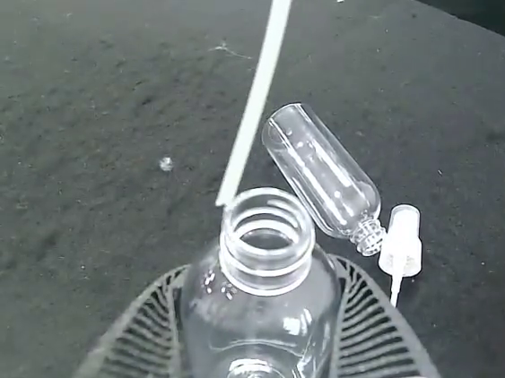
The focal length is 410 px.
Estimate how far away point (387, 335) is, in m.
0.10
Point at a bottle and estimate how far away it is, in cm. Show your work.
Location: (339, 195)
Edge pixels: (281, 109), (377, 251)
Apparent span = √((377 − 281)² + (251 − 109)²) = 171 px
Actual span ≈ 11.0 cm
Distance from the camera = focal length × actual span ÷ apparent span = 410 × 11.0 ÷ 171 = 26.4 cm
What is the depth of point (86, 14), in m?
0.41
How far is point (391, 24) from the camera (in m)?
0.38
